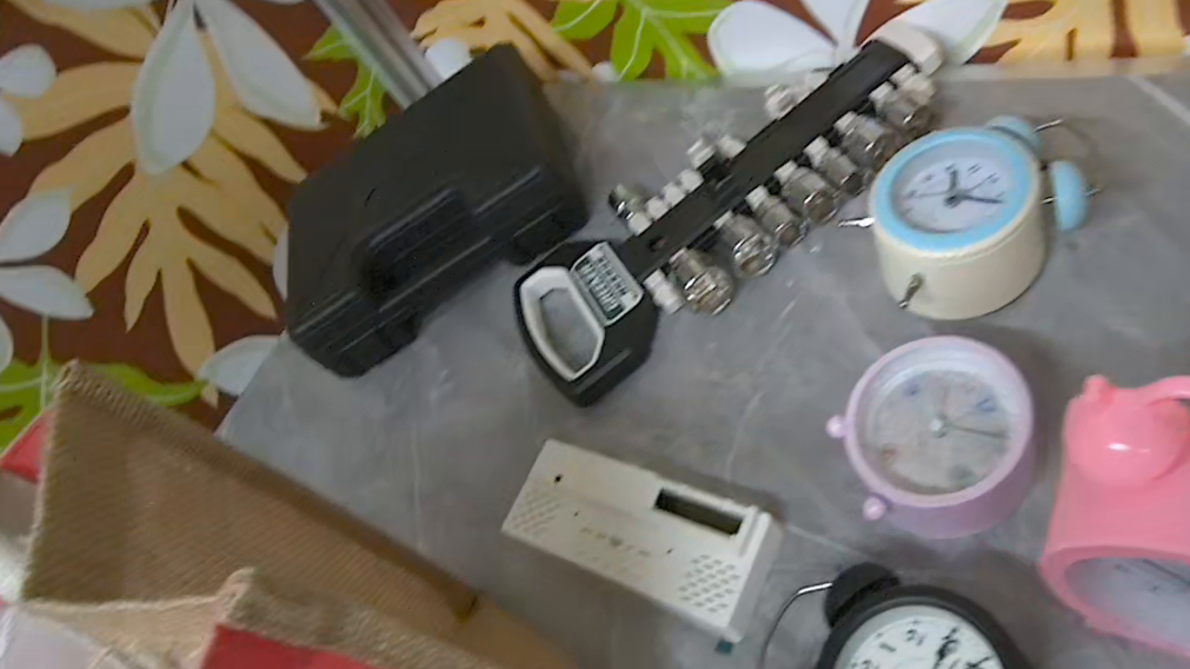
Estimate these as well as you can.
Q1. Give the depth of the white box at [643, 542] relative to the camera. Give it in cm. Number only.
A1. 41.6

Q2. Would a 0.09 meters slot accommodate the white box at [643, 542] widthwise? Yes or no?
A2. Yes.

